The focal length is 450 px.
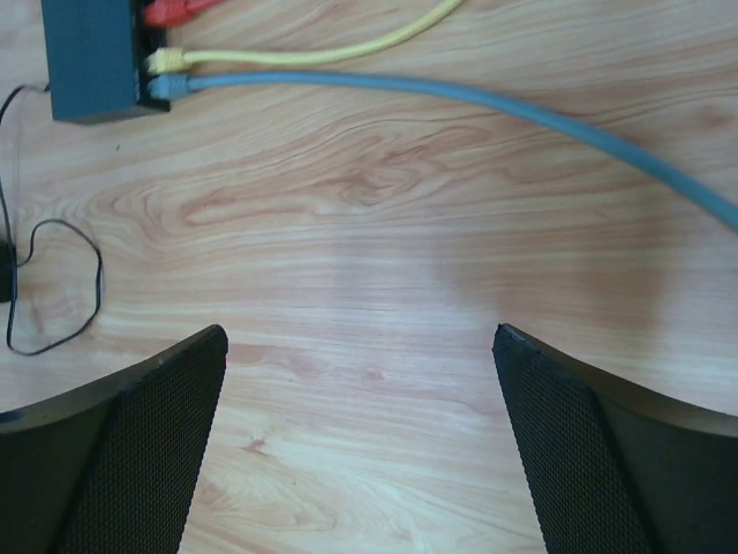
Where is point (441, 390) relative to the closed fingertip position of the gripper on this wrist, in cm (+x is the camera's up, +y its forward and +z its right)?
(-3.8, 7.4, 4.0)

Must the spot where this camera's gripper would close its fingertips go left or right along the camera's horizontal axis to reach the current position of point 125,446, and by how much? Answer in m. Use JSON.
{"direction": "left", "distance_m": 0.045}

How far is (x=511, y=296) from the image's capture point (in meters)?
0.20

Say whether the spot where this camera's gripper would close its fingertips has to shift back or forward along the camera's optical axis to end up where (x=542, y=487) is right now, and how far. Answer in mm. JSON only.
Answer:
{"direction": "back", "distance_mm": 39}

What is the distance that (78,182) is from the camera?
1.181ft

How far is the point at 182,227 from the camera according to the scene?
304 mm

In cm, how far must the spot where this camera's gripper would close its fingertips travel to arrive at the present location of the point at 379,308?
8.7

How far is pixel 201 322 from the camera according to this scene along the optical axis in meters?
0.31

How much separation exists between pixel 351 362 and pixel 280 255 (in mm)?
75

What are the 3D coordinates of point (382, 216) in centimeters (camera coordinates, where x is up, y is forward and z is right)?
(3.0, 22.7, 0.9)

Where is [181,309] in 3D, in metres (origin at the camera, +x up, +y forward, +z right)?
(-0.025, 0.316, -0.129)

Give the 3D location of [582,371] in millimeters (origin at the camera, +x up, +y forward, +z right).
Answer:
(-22, 100, 49)

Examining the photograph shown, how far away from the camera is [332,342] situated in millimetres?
253

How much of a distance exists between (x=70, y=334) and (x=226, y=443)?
0.655ft

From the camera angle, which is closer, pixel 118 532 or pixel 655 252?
pixel 118 532

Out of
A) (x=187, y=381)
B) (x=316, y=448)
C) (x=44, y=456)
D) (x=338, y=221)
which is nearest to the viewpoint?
(x=44, y=456)

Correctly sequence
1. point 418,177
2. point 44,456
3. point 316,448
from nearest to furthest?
point 44,456 < point 418,177 < point 316,448

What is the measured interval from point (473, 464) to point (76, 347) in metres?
0.36

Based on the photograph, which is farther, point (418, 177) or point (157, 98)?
point (157, 98)

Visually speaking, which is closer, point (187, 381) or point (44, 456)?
point (44, 456)

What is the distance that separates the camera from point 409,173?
0.22 m

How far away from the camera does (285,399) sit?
0.908 ft

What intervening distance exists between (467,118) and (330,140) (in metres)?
0.07

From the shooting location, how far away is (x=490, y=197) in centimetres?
19.9

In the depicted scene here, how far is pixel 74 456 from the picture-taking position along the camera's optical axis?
7.1 cm

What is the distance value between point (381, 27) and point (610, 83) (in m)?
0.11

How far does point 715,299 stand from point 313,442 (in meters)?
0.21
